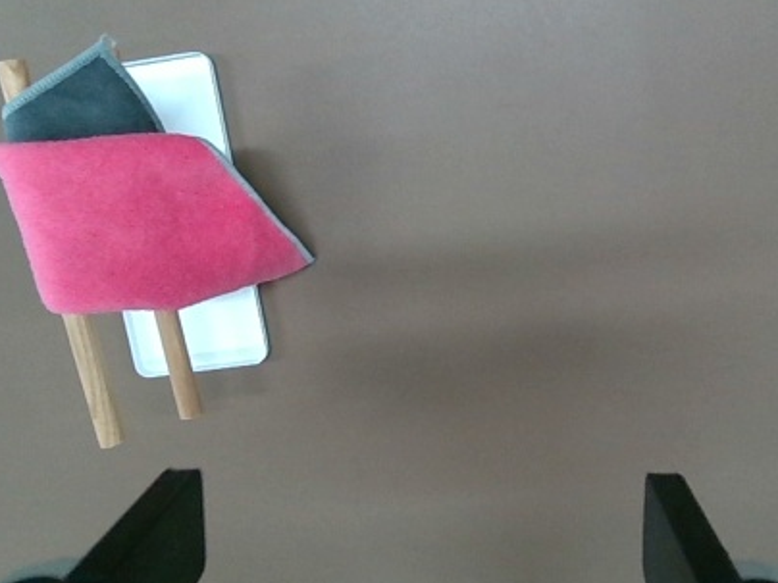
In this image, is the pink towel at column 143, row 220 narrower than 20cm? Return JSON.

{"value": true}

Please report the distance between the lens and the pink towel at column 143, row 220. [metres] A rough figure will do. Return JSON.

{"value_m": 0.45}

